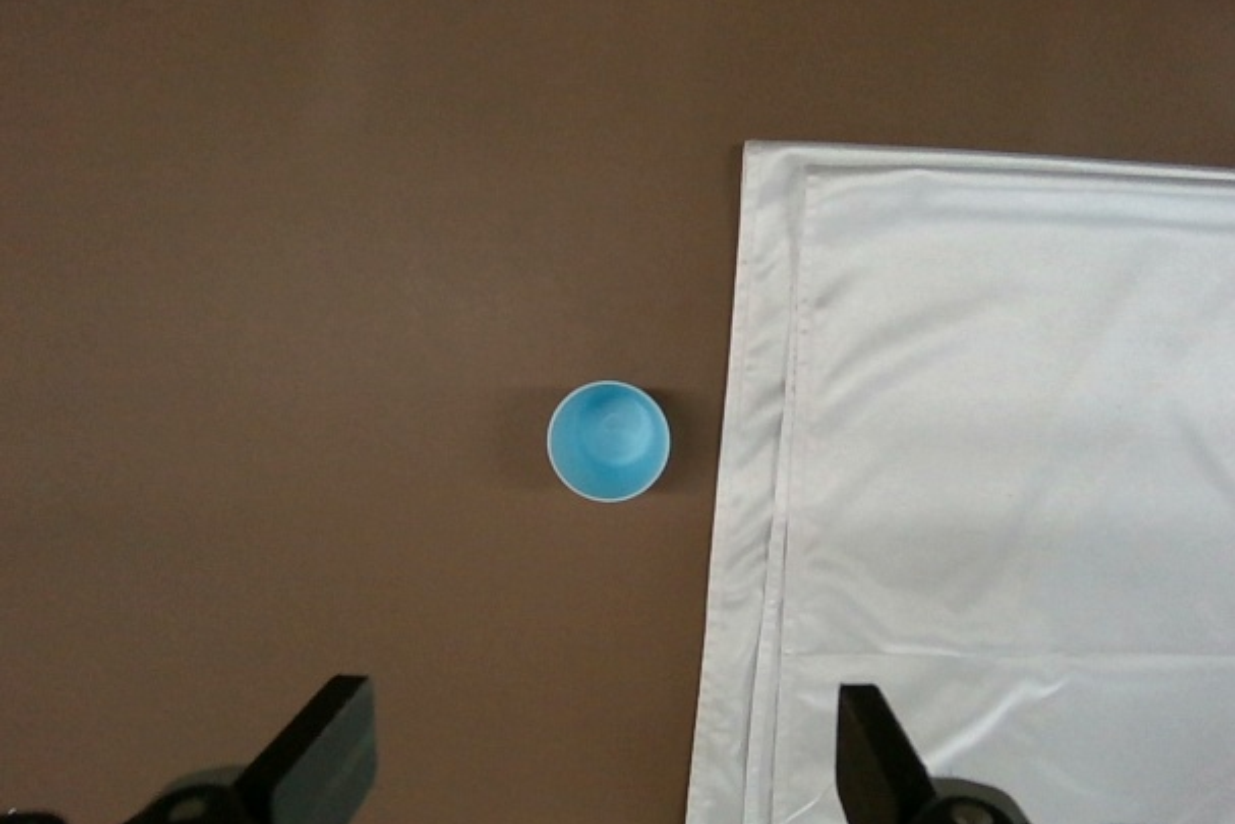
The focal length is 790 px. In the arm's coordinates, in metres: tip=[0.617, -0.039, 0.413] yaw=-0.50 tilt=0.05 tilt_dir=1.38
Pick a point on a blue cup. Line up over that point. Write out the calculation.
Blue cup: pixel (607, 432)
Going straight down, the gripper lands at: (653, 482)
Error right in the image ≈ -0.033 m
Error up in the image ≈ 0.038 m
Image right, in the arm's axes = (cos(yaw), sin(yaw)) = (cos(-0.50), sin(-0.50)) = (0.878, -0.479)
Image up, in the arm's axes = (-sin(yaw), cos(yaw)) = (0.479, 0.878)
Move = error right × image right + error up × image up = -0.033 × (0.878, -0.479) + 0.038 × (0.479, 0.878) = (-0.011, 0.049) m
Target = tip + move = (0.617, -0.039) + (-0.011, 0.049) = (0.606, 0.010) m
Distance to move = √((-0.011)² + 0.049²) = 0.050 m
Lined up to begin with (within 0.02 m)? 0.050 ≥ 0.02, so no
